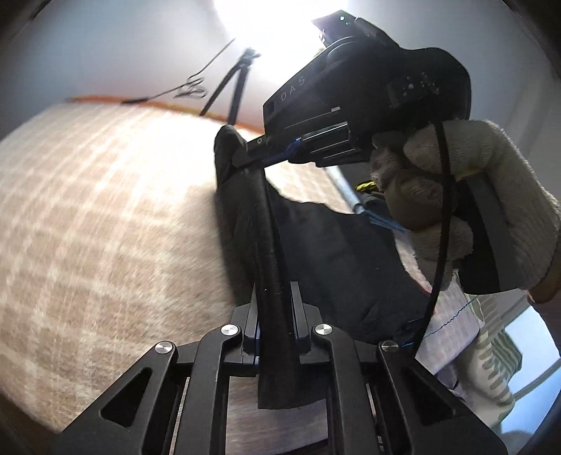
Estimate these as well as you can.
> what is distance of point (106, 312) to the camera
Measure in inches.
The depth is 3.9 in.
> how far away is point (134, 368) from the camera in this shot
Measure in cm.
Roughly 4.9 cm from the viewpoint.
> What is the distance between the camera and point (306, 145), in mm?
Somewhere near 155 mm.
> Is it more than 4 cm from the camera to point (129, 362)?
Yes.
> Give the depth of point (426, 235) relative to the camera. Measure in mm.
Its depth is about 79 mm.
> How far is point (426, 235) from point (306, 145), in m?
~0.111 m
